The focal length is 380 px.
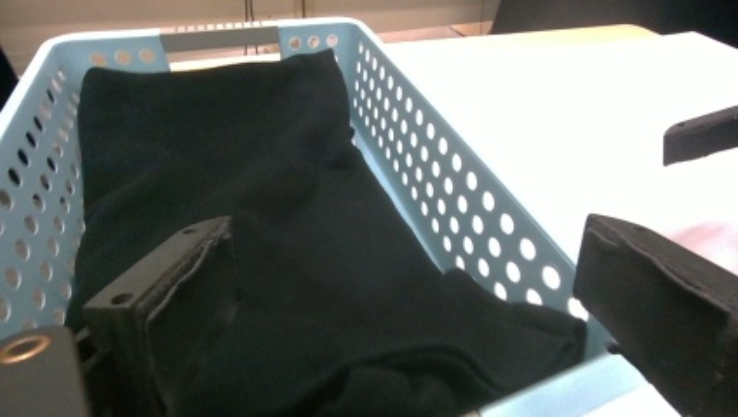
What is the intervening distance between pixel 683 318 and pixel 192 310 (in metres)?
0.089

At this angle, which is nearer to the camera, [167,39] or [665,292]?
[665,292]

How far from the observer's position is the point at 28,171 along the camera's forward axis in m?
0.179

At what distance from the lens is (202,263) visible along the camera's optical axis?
78 millimetres

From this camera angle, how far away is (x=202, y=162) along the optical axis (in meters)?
0.240

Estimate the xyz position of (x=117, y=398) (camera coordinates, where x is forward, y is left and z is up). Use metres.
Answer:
(0.060, 0.041, -0.031)

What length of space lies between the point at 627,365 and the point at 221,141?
0.244 meters

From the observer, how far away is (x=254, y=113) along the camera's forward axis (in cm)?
26.9

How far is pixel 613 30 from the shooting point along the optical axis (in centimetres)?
65.9

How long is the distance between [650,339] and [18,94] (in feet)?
0.902

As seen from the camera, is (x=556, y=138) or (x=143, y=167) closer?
(x=143, y=167)

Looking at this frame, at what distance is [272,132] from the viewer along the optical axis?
0.261 metres

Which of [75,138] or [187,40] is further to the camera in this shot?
[187,40]

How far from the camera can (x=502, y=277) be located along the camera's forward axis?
17.4 centimetres

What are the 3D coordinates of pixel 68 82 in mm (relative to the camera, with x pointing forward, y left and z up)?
(241, 193, 81)

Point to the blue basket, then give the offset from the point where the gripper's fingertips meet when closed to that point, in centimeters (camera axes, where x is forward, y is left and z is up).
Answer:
[453, 183], offset (8.6, -3.5, 2.1)

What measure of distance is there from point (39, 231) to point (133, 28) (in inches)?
52.46

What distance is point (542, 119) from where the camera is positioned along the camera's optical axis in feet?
1.241
